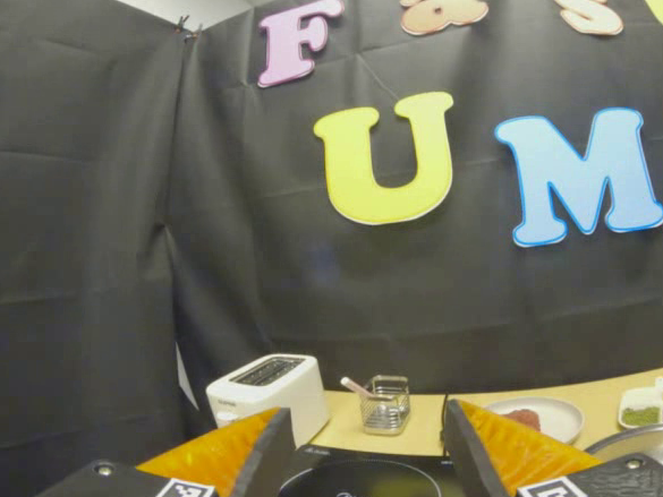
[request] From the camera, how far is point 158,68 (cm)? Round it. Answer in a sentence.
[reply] Relative to the camera, point 158,68 sits at a depth of 104cm.
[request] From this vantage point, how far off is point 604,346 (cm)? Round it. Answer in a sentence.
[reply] From the lens, point 604,346 is about 62cm away.
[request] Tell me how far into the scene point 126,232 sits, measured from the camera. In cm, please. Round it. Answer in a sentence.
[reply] In this image, the depth of point 126,232 is roughly 91cm.
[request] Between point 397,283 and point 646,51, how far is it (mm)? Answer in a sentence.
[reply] In the real scene, point 646,51 and point 397,283 are separated by 980mm, point to point.
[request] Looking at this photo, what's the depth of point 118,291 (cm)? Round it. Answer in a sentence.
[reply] The camera is separated from point 118,291 by 87cm.
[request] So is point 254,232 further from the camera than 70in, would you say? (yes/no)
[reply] no
